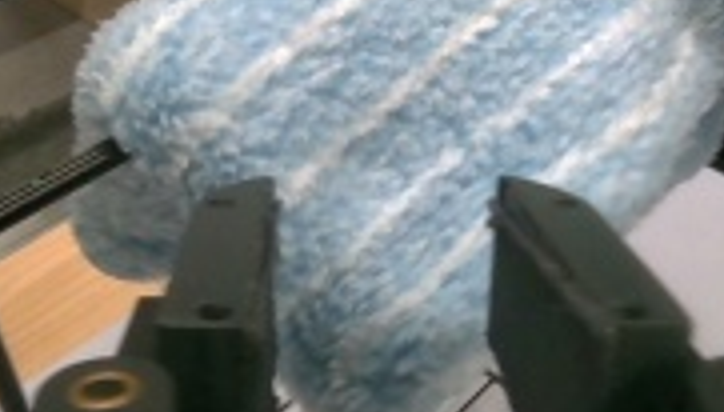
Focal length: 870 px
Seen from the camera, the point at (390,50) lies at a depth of 5.6 inches.
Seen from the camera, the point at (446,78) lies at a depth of 5.7 inches.
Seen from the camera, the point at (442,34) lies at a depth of 5.7 inches.
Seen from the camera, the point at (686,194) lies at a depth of 20.9 inches.
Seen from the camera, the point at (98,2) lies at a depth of 67.8 inches.
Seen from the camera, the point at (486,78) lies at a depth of 5.8 inches.
